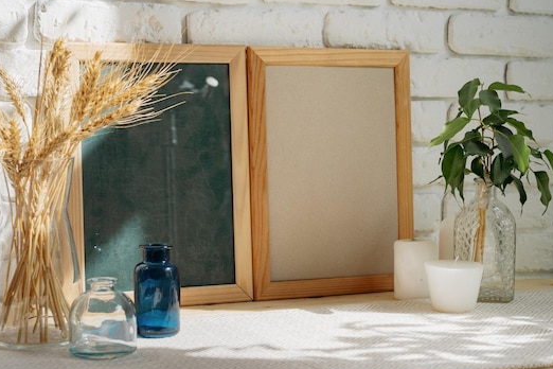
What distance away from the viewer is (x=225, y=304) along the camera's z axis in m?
1.34

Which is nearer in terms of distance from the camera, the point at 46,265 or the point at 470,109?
the point at 46,265

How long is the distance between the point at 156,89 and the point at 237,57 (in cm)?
19

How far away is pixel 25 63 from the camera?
127 centimetres

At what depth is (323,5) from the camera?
4.75 feet

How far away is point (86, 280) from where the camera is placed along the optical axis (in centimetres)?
120

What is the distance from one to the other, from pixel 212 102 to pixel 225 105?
0.08 feet

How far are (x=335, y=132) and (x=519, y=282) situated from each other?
50 cm

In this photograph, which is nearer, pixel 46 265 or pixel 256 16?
pixel 46 265

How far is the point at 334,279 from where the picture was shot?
55.7 inches

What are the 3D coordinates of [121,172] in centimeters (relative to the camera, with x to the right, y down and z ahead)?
(-27, -2, 130)

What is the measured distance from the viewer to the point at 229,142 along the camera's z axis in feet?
4.49

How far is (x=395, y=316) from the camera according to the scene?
1.24 metres

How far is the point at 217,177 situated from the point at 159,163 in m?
0.11

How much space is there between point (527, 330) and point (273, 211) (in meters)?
0.48

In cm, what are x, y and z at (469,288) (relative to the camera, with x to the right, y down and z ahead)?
(32, 17, 127)

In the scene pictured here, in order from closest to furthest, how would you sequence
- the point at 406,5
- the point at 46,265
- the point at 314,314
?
the point at 46,265 < the point at 314,314 < the point at 406,5

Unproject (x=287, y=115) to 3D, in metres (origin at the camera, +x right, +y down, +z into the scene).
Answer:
(0.02, -0.13, 1.40)

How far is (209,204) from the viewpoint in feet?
4.44

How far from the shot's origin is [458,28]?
154 centimetres

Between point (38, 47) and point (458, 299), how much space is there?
0.82 m

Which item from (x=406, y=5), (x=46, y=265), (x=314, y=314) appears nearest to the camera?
(x=46, y=265)

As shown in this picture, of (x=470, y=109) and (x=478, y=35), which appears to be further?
(x=478, y=35)
